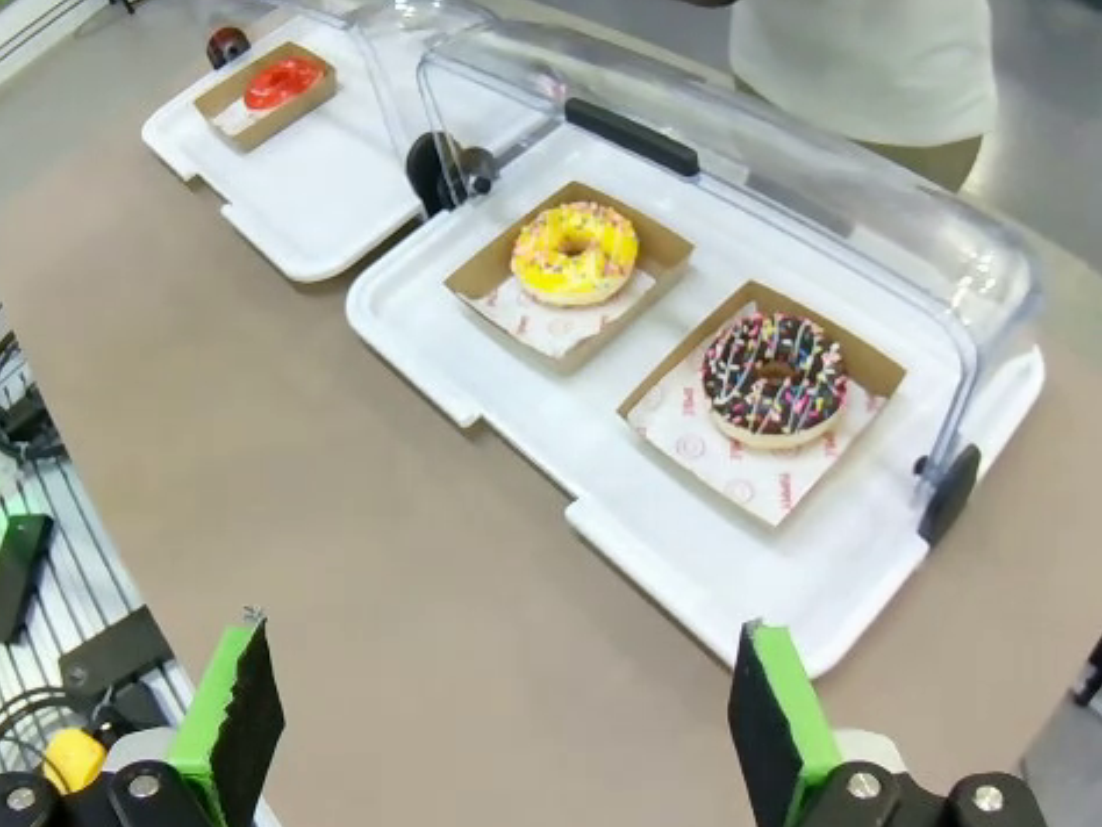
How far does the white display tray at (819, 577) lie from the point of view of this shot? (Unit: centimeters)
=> The white display tray at (819, 577) sits about 44.7 centimeters away.
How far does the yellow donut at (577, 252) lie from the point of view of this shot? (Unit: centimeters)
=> The yellow donut at (577, 252) sits about 63.0 centimeters away.
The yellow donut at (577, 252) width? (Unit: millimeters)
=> Around 92 millimeters across.
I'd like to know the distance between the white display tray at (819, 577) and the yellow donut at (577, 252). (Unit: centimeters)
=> roughly 30.5 centimeters
